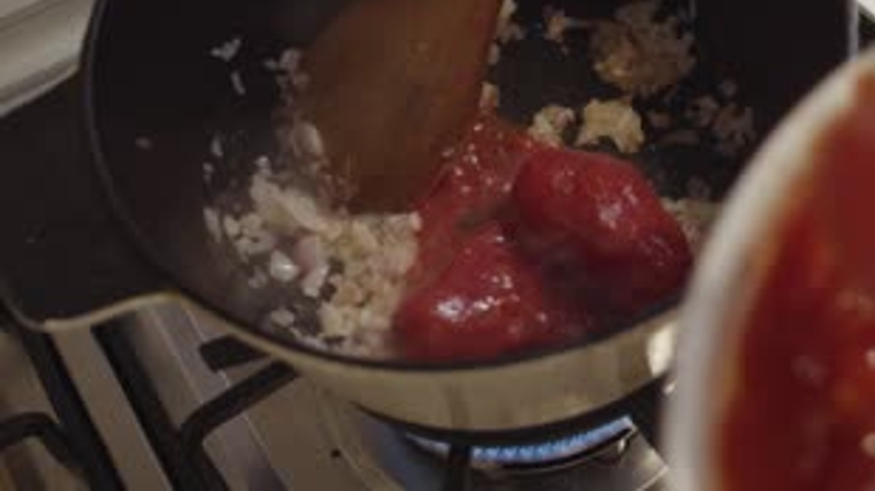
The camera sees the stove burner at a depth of 30.3 inches.
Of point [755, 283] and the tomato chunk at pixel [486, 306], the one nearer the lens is point [755, 283].
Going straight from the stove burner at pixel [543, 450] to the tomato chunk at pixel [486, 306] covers 2.1 inches.
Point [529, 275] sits 30.6 inches from the camera.
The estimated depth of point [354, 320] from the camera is 31.3 inches.
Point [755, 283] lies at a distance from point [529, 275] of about 8.5 inches.
